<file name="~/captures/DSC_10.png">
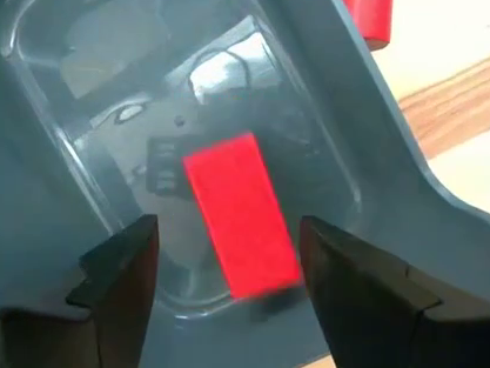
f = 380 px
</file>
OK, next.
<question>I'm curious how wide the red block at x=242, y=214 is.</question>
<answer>2.9 cm.</answer>
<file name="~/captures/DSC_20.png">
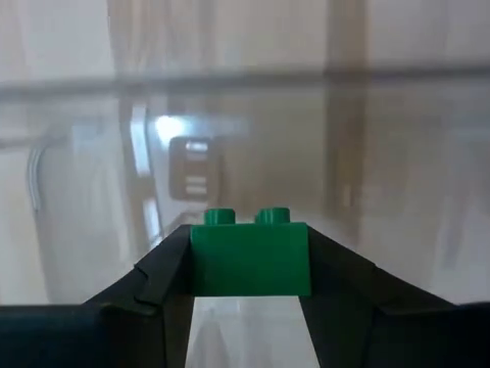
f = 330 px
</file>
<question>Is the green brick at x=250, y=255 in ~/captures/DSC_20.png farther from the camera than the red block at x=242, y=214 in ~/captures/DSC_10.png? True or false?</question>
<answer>False.</answer>
